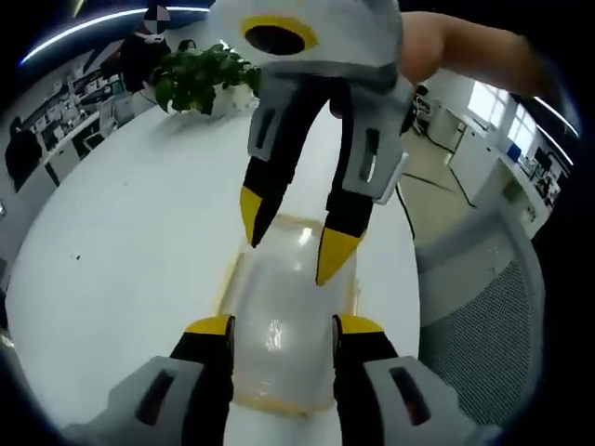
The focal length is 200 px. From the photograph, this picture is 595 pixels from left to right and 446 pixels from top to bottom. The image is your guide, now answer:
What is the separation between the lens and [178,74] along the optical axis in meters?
0.36

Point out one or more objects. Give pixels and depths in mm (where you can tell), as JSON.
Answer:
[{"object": "potted plant", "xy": [200, 80], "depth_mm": 404}, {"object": "grey mesh office chair", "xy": [474, 316]}, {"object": "clear plastic food container", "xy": [284, 321]}, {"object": "white table", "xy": [120, 232]}]

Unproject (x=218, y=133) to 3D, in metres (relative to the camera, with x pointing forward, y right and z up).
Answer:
(0.477, -0.202, 0.250)

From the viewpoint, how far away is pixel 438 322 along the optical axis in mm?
198

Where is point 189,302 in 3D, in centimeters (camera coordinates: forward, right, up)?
(20.4, -12.6, -9.6)

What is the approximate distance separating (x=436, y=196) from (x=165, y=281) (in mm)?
2233

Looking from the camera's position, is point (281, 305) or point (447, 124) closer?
point (281, 305)

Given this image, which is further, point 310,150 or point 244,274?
point 310,150

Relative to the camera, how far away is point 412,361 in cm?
5.0

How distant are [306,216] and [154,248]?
24.3cm

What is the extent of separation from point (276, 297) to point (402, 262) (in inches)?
7.45

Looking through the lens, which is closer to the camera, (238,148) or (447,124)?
(238,148)

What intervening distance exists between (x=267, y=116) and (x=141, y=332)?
0.28m

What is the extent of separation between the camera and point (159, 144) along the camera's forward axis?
45.3 centimetres

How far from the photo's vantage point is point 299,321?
20.3 centimetres

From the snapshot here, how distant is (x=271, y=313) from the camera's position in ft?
0.68

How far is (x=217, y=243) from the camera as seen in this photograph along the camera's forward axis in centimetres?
26.1

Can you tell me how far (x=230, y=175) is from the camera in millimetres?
358
